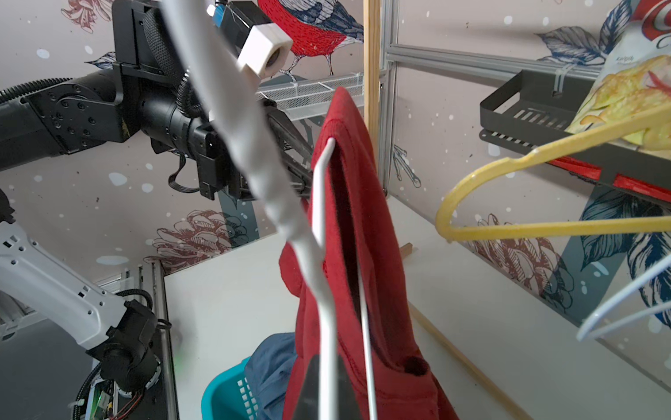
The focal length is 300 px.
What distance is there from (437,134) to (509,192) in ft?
0.760

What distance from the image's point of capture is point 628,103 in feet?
1.246

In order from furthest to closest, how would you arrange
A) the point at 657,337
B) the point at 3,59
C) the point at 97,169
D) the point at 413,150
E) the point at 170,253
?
the point at 413,150, the point at 170,253, the point at 97,169, the point at 657,337, the point at 3,59

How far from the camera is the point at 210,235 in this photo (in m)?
0.832

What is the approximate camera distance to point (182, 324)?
2.082 ft

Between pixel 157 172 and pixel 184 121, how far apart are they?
50.7cm

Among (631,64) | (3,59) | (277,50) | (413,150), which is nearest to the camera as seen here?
(277,50)

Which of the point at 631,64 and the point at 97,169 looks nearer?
the point at 631,64

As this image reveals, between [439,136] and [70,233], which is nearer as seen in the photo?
[70,233]

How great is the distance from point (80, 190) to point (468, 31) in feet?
3.006

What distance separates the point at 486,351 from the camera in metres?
0.572

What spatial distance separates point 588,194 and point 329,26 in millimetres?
662

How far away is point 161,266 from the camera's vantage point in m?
0.774

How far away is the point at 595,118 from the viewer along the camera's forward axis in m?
0.402

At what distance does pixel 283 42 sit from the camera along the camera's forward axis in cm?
22.1

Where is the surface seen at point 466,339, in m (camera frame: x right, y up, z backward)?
(0.250, -0.229, -0.592)

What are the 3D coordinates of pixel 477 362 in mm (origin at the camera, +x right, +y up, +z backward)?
(252, -252, -556)

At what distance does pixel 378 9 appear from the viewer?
44.5 cm

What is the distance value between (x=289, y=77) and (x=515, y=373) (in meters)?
0.754

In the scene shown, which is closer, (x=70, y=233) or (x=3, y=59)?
(x=3, y=59)

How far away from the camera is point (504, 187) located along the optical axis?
2.340 ft

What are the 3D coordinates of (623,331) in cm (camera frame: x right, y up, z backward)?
(53.3, -20.8, -58.5)

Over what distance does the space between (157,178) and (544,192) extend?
870 millimetres
